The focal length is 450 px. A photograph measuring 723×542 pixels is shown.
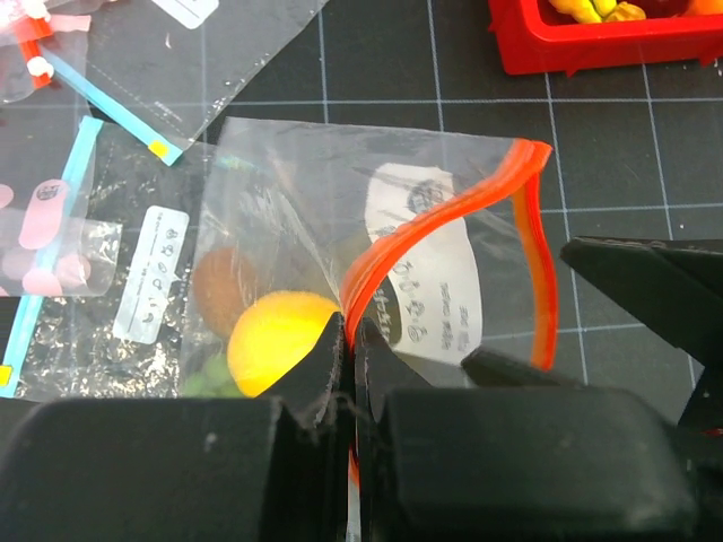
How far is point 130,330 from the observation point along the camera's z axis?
344mm

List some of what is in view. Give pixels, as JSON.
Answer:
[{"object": "red-orange zipper", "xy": [452, 209]}]

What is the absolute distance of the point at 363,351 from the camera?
0.368 feet

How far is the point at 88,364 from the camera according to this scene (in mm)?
337

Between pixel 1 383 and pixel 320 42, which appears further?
pixel 320 42

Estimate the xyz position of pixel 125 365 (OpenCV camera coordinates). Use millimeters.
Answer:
(-183, 71, 340)

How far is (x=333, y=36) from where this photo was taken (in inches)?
15.71

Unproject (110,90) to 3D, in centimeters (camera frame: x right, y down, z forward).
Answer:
(-21.0, -15.2, 36.6)

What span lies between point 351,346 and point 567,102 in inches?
15.65

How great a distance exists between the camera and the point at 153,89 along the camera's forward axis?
0.371 m

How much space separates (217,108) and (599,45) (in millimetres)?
317

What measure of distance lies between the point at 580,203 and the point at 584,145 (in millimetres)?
58

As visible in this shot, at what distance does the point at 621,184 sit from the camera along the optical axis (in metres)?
0.413

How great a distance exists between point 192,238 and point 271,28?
0.660ft

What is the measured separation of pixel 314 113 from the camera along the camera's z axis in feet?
1.270

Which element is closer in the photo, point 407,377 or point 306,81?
point 407,377

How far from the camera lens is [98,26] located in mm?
373

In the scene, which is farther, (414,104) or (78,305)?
(414,104)
